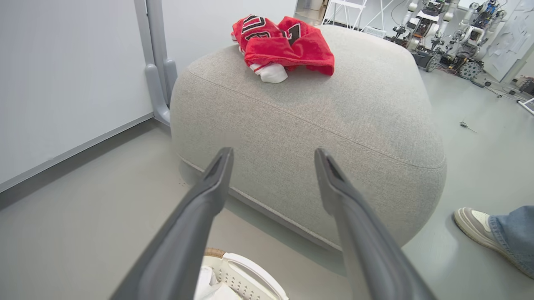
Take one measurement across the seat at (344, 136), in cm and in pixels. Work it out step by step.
Real size ≈ 56.0 cm
Opposite edges: (173, 144), (437, 132)
Size in the image = sqrt((437 - 173)^2 + (144 - 132)^2) = 264 px
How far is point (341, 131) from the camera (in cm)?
33.3
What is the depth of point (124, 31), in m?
0.524
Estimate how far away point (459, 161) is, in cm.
93.7
